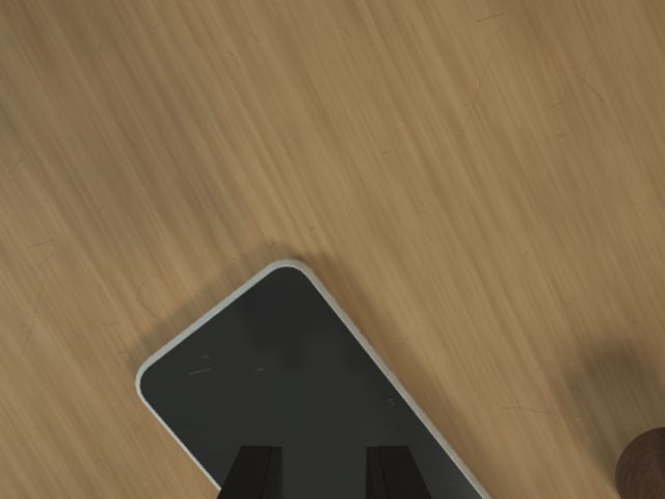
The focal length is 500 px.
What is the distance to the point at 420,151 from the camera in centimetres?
16.7

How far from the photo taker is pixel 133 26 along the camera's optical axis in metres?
0.161

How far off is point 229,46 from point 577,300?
146mm

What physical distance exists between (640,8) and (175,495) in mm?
229

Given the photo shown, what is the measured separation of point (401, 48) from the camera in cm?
16.4

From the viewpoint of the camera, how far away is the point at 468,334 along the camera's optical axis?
0.573 ft

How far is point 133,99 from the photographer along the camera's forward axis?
16.4cm

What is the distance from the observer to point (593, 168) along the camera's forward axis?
0.169 m

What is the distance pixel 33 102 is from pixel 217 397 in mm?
114

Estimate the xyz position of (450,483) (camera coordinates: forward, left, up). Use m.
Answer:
(0.172, -0.040, -0.080)

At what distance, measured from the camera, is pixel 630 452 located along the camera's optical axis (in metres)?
0.177

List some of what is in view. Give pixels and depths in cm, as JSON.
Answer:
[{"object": "phone", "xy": [293, 392], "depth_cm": 16.7}]

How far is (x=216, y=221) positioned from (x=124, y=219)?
31mm

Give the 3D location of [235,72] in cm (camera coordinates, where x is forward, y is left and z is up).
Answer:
(16.4, 3.2, 5.8)

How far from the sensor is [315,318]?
6.48 inches
